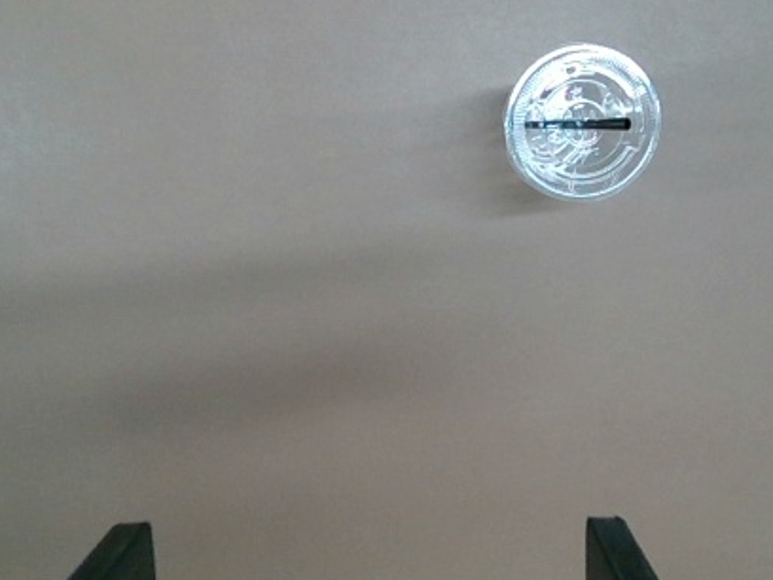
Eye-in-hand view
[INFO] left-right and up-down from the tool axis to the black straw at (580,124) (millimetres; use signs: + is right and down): (113, -112)
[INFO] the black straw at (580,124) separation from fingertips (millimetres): 342
